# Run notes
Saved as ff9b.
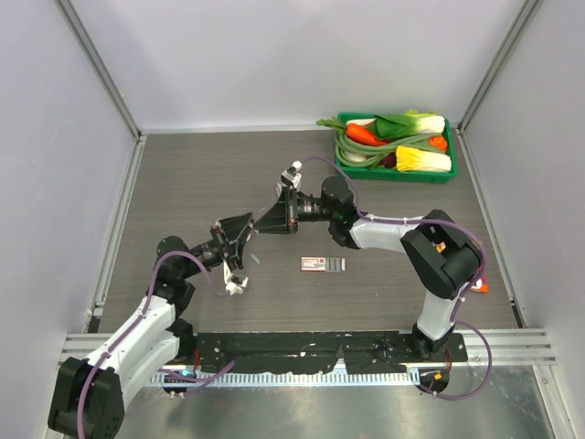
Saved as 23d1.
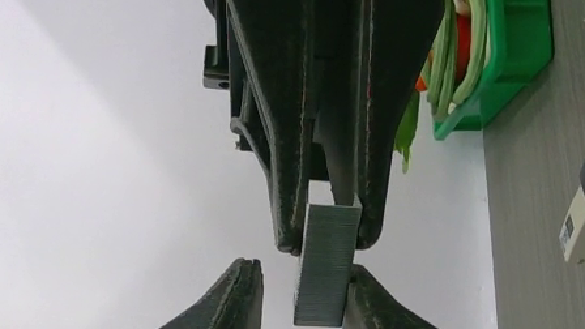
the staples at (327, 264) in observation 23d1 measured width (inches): 0.5
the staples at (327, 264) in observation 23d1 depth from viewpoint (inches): 4.8
